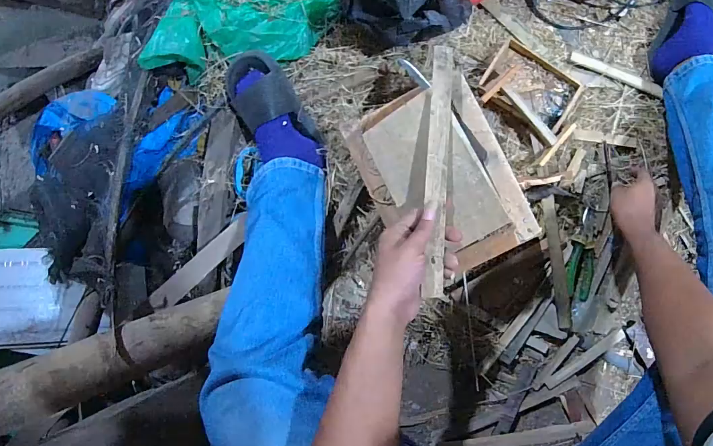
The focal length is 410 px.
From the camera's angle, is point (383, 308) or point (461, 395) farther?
point (461, 395)

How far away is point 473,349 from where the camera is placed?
26.02 inches

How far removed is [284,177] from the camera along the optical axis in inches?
26.15

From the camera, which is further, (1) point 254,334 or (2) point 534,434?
(2) point 534,434

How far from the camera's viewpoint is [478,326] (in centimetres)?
65.9

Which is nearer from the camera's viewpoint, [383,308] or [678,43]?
[383,308]

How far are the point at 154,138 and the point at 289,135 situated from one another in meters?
0.302

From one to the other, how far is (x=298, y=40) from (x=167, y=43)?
249 millimetres

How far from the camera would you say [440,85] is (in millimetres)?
502

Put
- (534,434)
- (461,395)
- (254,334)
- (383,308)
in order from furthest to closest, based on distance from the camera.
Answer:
(461,395) → (534,434) → (254,334) → (383,308)

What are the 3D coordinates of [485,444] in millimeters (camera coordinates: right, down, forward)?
(211, 391, 628)

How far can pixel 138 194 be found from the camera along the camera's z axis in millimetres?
798

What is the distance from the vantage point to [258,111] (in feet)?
2.270

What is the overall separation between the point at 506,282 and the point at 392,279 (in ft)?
1.025

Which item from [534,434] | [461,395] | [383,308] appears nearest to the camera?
[383,308]

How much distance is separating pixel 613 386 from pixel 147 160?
103.1 centimetres

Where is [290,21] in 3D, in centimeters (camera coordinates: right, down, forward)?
(-13.8, -36.2, 68.7)

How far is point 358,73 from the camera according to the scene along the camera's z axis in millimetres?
688

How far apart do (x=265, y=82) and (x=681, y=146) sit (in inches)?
26.94

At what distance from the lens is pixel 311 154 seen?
2.370ft

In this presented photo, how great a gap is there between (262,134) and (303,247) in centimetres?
22.2

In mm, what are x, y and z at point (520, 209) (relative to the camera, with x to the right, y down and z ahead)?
(220, -20, 526)

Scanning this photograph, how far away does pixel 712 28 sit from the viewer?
449 millimetres
